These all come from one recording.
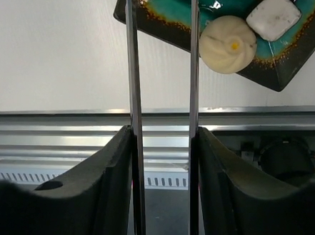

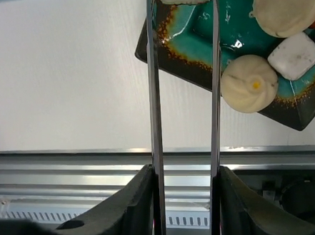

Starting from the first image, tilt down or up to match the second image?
up
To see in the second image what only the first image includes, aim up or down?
down
